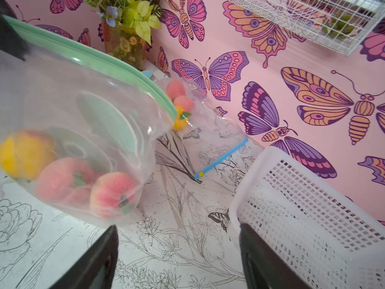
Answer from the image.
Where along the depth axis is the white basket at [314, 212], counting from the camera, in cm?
44.9

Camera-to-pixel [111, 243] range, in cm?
8.2

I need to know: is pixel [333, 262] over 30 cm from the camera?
yep

